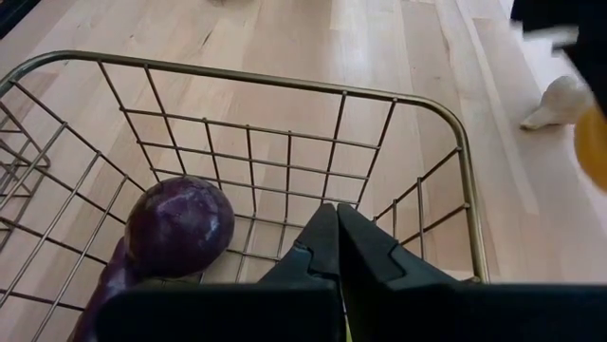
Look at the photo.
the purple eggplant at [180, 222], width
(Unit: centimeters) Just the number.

6.6

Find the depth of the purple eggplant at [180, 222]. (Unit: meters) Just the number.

0.185

